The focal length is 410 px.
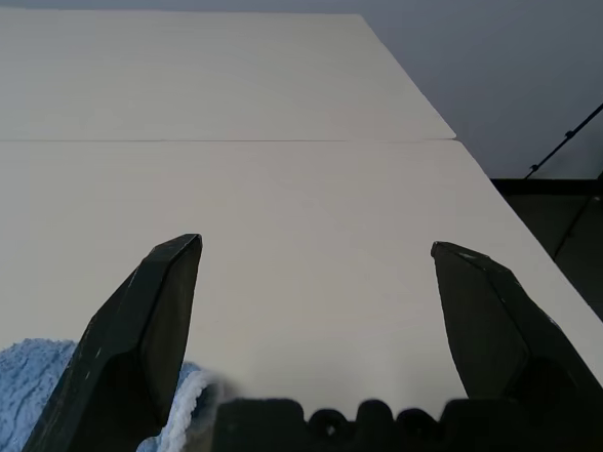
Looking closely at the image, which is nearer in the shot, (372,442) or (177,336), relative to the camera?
(372,442)

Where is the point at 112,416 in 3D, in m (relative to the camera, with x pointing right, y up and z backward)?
(-0.033, -0.033, -0.068)

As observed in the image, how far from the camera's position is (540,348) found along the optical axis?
7.8 cm

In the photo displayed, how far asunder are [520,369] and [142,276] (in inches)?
3.17

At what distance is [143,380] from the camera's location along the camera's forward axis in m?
0.075

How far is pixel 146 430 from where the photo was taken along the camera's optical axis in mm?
80

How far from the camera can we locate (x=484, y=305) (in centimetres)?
9.6

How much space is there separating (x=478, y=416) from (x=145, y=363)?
0.058 meters

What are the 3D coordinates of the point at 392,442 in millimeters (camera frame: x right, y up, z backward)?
(13, -32, -59)

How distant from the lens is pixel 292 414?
2.44 inches

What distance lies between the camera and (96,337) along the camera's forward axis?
73mm

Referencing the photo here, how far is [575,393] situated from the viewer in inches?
2.77

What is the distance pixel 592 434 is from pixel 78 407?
0.081m

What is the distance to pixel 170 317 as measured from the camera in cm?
9.1

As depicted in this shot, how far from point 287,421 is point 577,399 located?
0.050 metres

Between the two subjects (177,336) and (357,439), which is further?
(177,336)

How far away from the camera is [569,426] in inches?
2.73

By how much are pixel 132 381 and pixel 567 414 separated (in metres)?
0.078

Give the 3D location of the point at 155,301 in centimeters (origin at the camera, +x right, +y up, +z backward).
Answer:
(-3.0, -1.6, -8.2)
